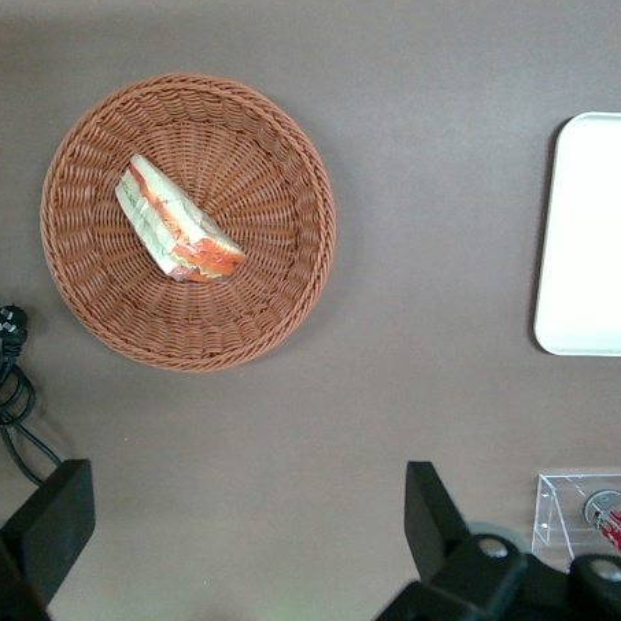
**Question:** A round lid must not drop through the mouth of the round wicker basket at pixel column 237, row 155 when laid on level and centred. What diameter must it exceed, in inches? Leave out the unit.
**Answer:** 10.8

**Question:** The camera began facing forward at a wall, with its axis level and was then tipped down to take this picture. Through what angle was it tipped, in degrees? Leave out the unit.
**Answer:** 78

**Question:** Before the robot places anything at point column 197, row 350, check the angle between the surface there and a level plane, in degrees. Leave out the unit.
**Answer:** 52

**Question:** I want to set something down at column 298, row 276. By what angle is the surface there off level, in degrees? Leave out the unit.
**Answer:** 56

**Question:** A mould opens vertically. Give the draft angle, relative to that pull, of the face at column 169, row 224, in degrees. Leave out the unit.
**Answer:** 47

